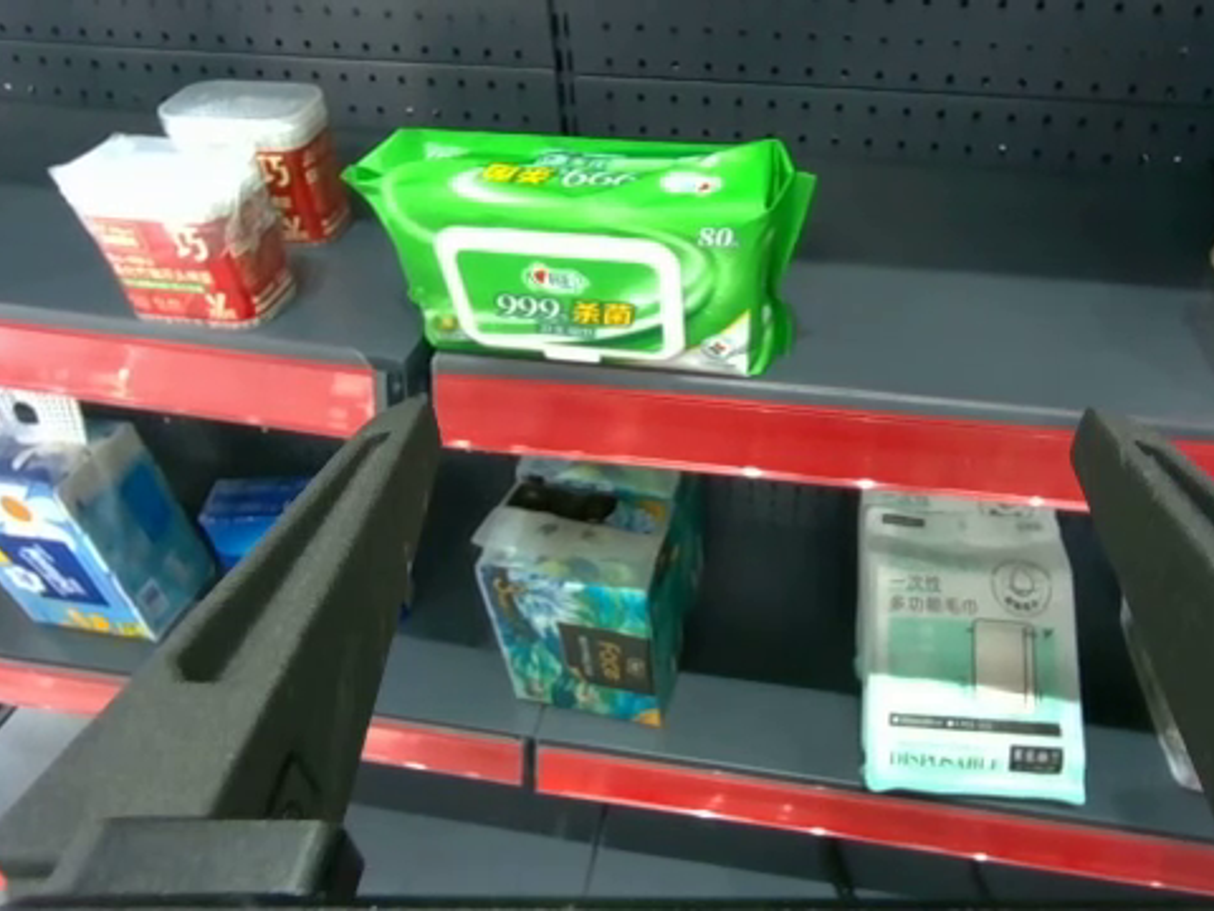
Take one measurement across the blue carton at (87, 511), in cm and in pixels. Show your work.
Actual size ~ 16.5 cm
Edge pixels: (3, 583), (153, 455)
Size in the image = sqrt((153 - 3)**2 + (583 - 455)**2) = 197 px
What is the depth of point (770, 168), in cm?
37.2
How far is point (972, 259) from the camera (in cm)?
51.3
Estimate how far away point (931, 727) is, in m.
0.652
